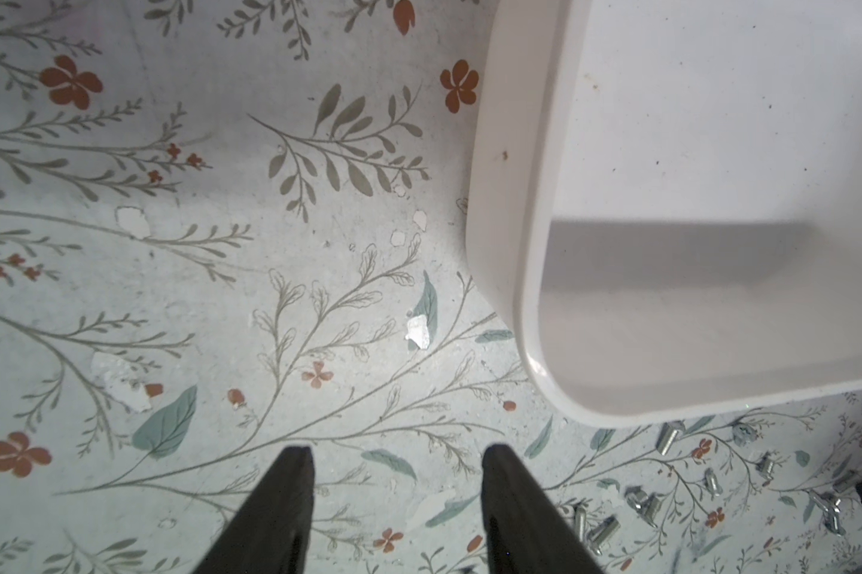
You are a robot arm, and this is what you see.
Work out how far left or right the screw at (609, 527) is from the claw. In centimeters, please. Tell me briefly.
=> 12.4 centimeters to the right, more or less.
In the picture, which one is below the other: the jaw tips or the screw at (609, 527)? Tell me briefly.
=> In the picture, the screw at (609, 527) is below the jaw tips.
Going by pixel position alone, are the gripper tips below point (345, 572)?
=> No.
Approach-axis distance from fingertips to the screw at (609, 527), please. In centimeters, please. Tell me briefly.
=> 8.4 centimeters.
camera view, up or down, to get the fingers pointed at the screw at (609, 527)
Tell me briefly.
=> The gripper should go down.
